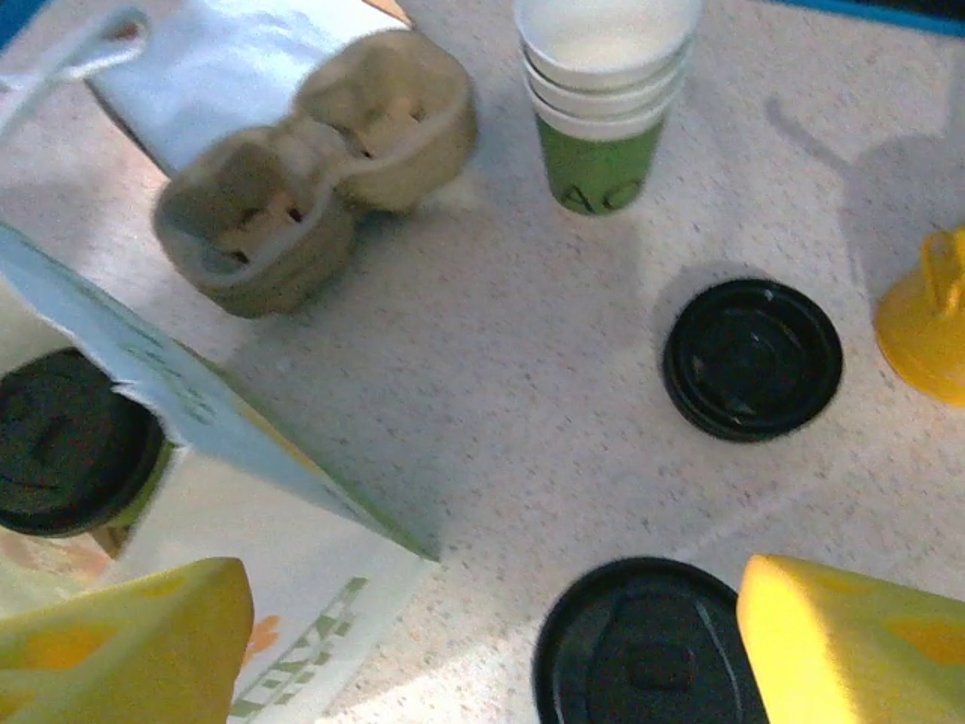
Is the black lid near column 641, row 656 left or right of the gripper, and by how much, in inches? About 2.1 in right, I think.
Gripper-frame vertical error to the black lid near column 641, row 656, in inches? Move the gripper 4.2 in down.
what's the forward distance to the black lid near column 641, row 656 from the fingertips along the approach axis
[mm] 69 mm.
